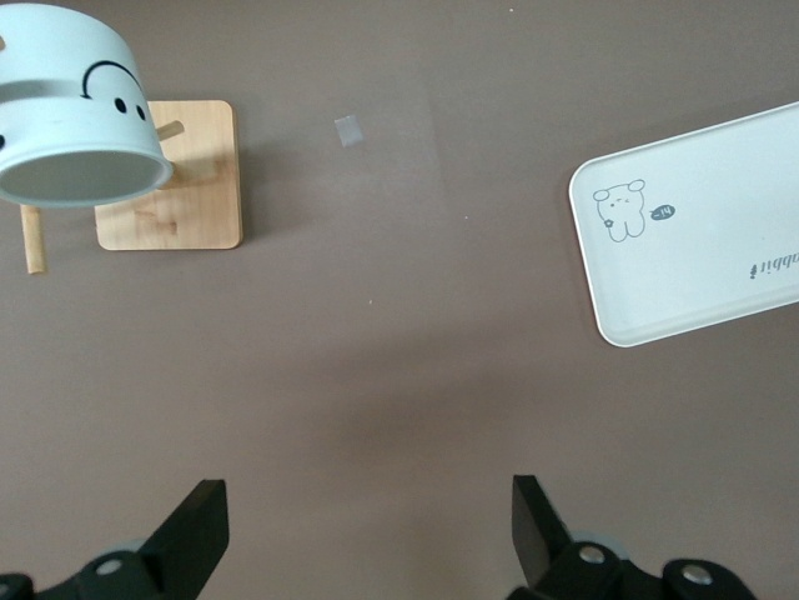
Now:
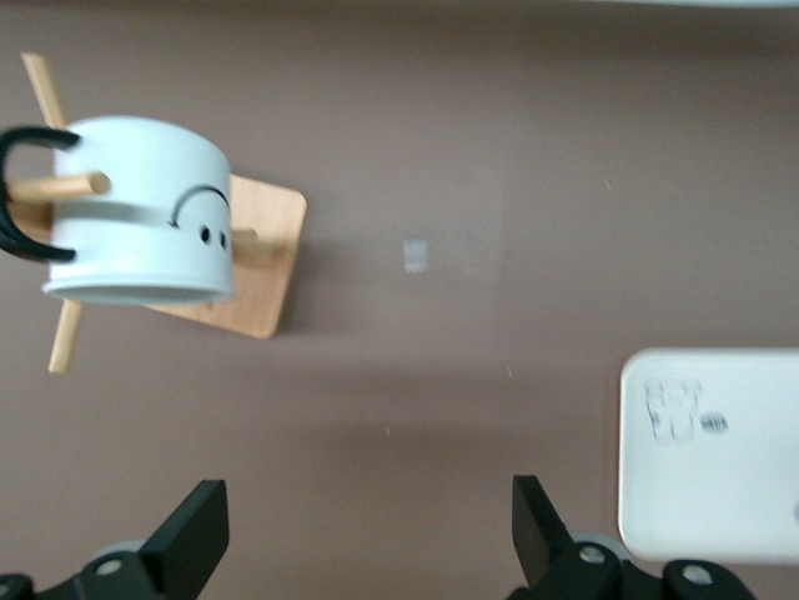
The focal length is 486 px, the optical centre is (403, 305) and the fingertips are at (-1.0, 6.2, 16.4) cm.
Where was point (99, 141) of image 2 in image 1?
out of view
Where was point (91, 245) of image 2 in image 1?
[13, 126]
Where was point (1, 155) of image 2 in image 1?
out of view
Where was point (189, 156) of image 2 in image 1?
[83, 32]
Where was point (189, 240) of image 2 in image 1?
[104, 109]
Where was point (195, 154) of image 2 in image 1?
[89, 30]
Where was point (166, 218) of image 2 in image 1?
[78, 91]
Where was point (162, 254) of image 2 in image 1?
[81, 123]
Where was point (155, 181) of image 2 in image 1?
[57, 57]
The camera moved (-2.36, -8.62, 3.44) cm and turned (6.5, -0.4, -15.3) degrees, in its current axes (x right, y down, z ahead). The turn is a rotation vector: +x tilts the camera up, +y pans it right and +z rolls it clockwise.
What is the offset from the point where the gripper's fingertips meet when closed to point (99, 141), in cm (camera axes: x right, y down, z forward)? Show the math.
Match in image 1: out of view, so can't triangulate
Depth ≈ 23.7 cm
Right of the camera ≈ -15.0 cm
Down from the camera ≈ -8.1 cm
Offset = (right, down, depth) - fingertips = (-15.0, -8.1, 23.7) - (-1.0, 6.2, 16.4) = (-14.0, -14.3, 7.3) cm
Between the fingers? no
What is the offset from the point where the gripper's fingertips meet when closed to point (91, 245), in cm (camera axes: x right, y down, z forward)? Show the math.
Match in image 1: (13, 126)
Lens distortion: small
Corrected for the turn = (13, 126) rotated by (-6.5, 0.4, 15.3) degrees = (87, 97)
Parallax in y = 97 - 245 = -148 px
Pixels from centre = 97 - 305 = -208 px
Depth = (focal length * move down - pixels from centre * move ahead) / parallax = (486 * (-8.62) - (-208) * 3.44) / (-148) = (-4189.32 - (-715.52)) / (-148) = -3473.8 / (-148) = 23.5 cm
Right of the camera ≈ -15.3 cm
Down from the camera ≈ -2.9 cm
Offset = (right, down, depth) - fingertips = (-15.3, -2.9, 23.5) - (-1.0, 6.2, 16.4) = (-14.3, -9.1, 7.1) cm
Between the fingers? no
